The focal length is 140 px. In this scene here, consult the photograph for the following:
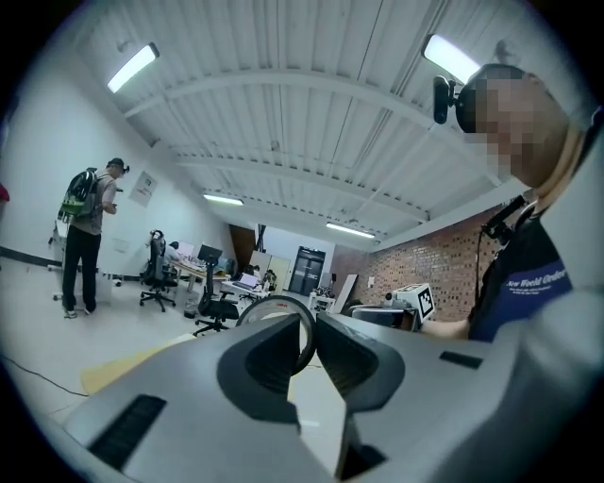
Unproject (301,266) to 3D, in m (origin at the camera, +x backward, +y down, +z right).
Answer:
(-6.084, 1.054, -0.126)

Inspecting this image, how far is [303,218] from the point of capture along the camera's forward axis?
3775 mm

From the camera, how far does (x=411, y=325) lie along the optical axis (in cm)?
21.3

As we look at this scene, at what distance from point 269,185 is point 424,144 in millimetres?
2785

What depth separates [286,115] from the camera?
136.9cm

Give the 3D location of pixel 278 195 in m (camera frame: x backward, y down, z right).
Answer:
(-3.292, -1.114, -0.612)

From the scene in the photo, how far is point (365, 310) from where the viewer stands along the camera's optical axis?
0.743 ft

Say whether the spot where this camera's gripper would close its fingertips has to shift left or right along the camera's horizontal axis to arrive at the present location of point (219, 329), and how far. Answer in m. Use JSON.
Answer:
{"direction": "left", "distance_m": 1.229}

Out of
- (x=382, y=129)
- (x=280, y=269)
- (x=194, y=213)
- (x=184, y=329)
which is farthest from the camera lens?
(x=280, y=269)

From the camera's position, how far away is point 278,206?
3.78 metres

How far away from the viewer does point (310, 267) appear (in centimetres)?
608.3

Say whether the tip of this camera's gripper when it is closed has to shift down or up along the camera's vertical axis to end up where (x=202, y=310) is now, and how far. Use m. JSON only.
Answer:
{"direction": "down", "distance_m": 0.859}

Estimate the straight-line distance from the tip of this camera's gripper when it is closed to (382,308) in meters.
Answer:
0.20

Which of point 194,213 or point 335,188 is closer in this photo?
point 335,188

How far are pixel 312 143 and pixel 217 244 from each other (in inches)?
203.29

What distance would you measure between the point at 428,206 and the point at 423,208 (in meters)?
0.14

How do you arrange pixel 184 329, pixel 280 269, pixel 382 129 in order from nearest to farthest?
pixel 382 129, pixel 184 329, pixel 280 269

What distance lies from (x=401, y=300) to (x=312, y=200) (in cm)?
308.5

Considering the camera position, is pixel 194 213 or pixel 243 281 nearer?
pixel 243 281

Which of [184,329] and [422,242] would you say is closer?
[184,329]

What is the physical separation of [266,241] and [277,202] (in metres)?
2.41

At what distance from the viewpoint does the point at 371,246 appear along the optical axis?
4220 millimetres

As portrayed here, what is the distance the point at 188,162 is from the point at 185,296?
9.532 feet

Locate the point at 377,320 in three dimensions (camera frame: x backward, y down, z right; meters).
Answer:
(-0.221, 0.140, 0.132)

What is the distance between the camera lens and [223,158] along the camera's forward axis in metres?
2.29

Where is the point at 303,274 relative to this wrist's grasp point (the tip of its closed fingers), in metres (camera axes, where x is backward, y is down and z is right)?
(-5.907, 1.318, -0.052)

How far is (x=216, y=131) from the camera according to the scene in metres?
1.69
